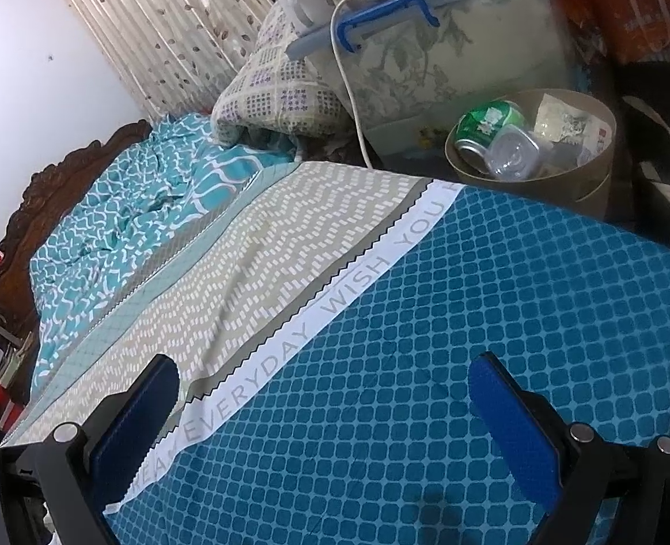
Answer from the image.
Find the difference in distance from the camera, point (538,185) versus point (112,443). Use centimetres. Just the number. 22.0
How far is point (186,33) located from point (69,29)? Use centimetres. Just the number. 128.1
How far is point (102,386) from me, looking through this camera? Use centimetres. Just the number. 42.2
Using depth, how far is point (102,386) from point (538,185)? Use centimetres. Just the number. 60.0
dist point (112,443) to point (537,462)? Use centimetres. Just the number. 10.3
Could you estimate how much farther point (69,29) is from the camera than point (146,497)? Use centimetres. Just the number. 130.9
How far does point (186,33) lie from the point of view of this shot? Use centimetres. Just the number. 136.5
